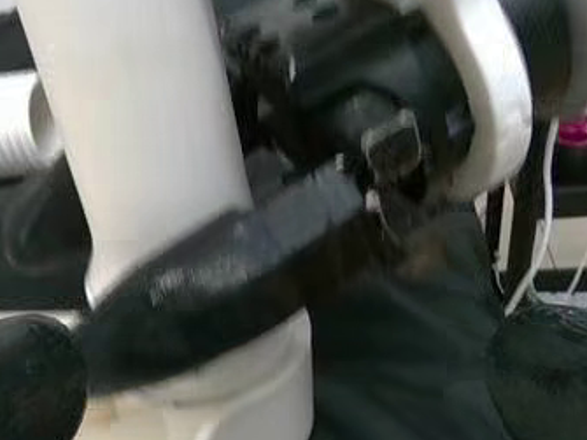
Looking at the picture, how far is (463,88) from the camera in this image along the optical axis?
5.95 inches

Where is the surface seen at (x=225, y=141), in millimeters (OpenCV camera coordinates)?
(-14, -16, 151)

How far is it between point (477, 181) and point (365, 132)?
3.5cm

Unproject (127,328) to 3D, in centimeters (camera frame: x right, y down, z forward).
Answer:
(-3.1, 2.1, 13.1)

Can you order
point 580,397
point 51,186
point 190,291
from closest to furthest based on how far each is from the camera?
point 580,397 → point 190,291 → point 51,186

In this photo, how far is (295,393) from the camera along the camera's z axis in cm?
18.6

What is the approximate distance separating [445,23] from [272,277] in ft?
0.20

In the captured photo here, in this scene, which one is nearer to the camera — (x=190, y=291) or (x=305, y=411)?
(x=190, y=291)

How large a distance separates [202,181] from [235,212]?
1.3 centimetres

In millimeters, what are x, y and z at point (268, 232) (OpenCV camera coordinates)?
(-5, 3, 134)

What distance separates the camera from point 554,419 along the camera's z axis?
0.09m

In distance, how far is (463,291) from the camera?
25.6 cm

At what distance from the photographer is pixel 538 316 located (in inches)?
3.74

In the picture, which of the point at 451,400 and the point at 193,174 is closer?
the point at 193,174

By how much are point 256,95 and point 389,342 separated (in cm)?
11.2

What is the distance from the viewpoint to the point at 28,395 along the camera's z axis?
7.8 centimetres

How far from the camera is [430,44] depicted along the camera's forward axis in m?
0.15

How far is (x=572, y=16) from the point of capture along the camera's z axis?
172 mm

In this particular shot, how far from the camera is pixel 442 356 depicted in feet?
0.76

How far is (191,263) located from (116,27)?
1.80 inches

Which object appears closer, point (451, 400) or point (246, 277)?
point (246, 277)

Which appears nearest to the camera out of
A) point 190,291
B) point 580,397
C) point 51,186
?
point 580,397

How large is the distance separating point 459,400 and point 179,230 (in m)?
0.11
